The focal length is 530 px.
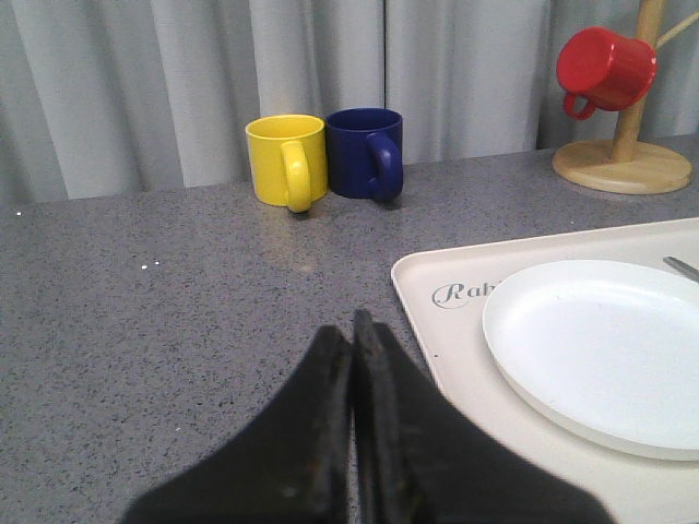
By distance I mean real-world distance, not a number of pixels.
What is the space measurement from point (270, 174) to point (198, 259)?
0.427ft

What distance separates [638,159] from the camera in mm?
634

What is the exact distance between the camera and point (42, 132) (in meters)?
0.635

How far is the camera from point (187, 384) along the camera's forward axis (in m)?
0.363

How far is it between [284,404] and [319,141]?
0.521m

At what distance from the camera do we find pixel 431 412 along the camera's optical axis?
0.265 feet

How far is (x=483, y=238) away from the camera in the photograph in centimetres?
51.7

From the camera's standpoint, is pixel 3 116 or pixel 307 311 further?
pixel 3 116

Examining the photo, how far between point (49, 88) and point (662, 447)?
636 millimetres

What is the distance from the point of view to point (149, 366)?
382mm

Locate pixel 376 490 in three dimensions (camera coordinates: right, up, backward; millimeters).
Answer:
(4, -40, -85)

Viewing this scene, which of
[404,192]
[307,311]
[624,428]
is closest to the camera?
[624,428]

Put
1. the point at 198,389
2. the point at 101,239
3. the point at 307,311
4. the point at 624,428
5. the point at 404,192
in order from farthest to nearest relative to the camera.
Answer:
the point at 404,192 > the point at 101,239 > the point at 307,311 > the point at 198,389 > the point at 624,428

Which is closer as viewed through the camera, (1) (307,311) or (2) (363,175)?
(1) (307,311)

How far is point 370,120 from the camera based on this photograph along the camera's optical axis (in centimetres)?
63.9

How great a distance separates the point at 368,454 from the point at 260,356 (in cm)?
30.1

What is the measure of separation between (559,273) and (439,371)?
0.141 metres

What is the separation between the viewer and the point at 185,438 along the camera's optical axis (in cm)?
32.5

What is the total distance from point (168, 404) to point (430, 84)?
47.7cm

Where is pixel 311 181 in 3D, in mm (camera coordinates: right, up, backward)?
(-43, 62, -591)

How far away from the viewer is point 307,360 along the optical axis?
3.98 inches

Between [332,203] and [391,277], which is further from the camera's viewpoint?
[332,203]

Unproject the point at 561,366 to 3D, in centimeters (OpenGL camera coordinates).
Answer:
(14.0, -8.5, -35.7)
